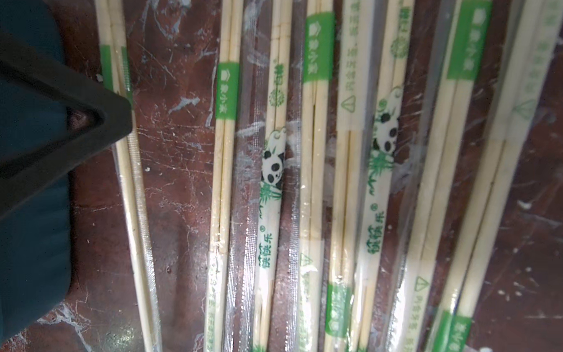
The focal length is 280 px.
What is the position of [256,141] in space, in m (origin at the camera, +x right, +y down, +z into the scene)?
(-0.015, -0.017, 0.156)

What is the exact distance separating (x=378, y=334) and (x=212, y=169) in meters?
0.12

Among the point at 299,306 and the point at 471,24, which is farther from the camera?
the point at 299,306

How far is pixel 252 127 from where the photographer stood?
0.15m

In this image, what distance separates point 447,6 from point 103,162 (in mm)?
200

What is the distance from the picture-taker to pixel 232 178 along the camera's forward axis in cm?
15.9

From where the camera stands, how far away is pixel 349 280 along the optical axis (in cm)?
14.6

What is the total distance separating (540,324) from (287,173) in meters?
0.12

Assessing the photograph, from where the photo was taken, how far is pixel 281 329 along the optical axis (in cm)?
16.3

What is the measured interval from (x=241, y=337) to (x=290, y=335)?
0.03 meters

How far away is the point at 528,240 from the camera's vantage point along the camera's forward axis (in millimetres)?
136

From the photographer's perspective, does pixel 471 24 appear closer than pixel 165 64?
Yes

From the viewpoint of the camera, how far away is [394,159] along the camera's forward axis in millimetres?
144

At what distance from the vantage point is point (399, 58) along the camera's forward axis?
0.14 m

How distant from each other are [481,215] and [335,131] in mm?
69

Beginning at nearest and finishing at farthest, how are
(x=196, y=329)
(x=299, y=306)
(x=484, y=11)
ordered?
(x=484, y=11) → (x=299, y=306) → (x=196, y=329)

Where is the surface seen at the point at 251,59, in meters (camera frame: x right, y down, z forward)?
(-0.017, -0.056, 0.152)

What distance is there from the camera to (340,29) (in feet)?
0.47

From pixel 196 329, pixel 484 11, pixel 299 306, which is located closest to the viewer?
pixel 484 11

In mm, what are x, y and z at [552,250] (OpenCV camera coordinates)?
(109, 30, 135)

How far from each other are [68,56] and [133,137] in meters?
0.09

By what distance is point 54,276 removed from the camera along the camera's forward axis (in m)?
0.18
